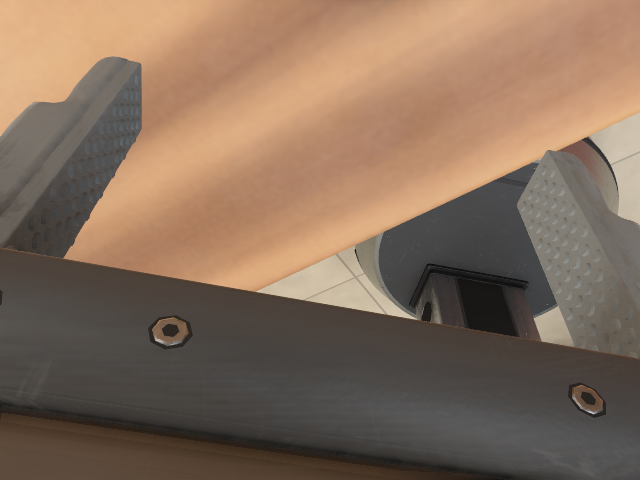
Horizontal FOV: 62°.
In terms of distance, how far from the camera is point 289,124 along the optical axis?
23.3 centimetres

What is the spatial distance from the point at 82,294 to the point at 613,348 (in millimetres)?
98

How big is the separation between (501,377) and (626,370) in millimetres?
19

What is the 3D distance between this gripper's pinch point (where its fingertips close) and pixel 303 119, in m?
0.09

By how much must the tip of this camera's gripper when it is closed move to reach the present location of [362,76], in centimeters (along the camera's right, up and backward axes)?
(1.1, 3.8, -6.8)

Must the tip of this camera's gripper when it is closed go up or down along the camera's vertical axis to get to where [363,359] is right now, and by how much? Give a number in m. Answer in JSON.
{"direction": "down", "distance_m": 0.042}

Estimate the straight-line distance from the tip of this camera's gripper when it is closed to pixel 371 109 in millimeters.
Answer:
84

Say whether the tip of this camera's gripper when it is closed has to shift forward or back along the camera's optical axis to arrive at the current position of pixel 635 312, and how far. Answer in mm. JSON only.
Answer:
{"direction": "back", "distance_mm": 47}

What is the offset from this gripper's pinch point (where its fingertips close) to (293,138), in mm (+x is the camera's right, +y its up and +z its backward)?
(-18, 17, -88)

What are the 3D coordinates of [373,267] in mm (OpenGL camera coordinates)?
(116, -60, -1165)

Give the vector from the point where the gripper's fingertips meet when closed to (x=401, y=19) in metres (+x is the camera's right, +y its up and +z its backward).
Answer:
(0.024, 0.055, -0.054)

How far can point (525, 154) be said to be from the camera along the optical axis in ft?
0.78

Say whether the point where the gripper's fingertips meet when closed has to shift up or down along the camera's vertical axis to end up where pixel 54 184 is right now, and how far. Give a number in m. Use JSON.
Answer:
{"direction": "down", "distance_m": 0.018}

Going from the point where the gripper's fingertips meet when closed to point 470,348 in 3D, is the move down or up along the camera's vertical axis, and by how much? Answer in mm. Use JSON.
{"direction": "down", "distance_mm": 42}

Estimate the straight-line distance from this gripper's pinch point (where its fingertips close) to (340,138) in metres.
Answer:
0.09

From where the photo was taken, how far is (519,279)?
1164 millimetres

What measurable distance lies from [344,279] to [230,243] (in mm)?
1267

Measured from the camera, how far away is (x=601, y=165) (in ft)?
3.40

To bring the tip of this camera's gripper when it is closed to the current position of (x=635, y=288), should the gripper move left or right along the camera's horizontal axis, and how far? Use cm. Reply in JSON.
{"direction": "right", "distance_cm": 5.7}

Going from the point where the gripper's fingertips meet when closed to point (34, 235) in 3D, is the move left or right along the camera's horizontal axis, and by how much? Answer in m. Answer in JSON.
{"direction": "left", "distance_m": 0.056}
